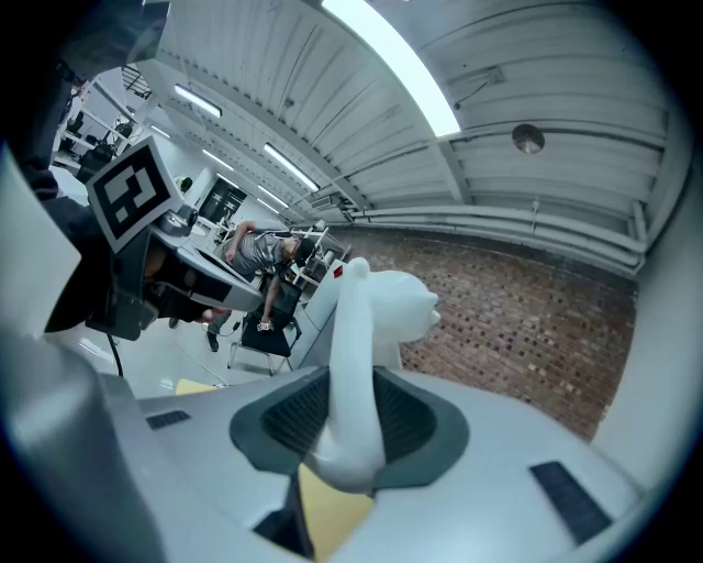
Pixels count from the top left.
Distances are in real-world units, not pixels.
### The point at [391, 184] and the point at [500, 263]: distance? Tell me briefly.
Approximately 168.8 centimetres.

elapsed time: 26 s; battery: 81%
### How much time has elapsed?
The elapsed time is 26 seconds.

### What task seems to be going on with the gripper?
Handling a white animal-shaped object

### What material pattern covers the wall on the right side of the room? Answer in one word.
Brick

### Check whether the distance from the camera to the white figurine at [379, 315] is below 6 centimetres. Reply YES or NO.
NO

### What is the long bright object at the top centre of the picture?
It is a ceiling light.

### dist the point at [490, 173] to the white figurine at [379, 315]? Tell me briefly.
Straight line: 187.1 centimetres.

